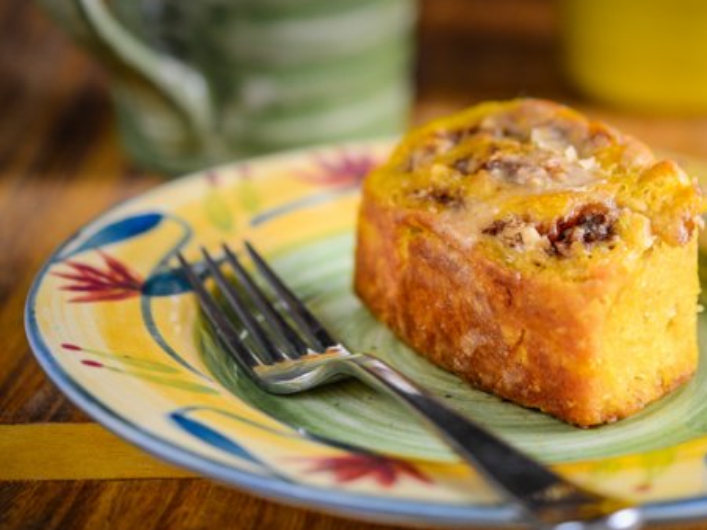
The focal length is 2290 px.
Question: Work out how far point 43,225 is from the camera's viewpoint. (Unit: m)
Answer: 0.675 metres

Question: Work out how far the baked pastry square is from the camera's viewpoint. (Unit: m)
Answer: 0.519 metres

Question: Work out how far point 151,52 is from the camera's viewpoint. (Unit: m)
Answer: 0.682 metres

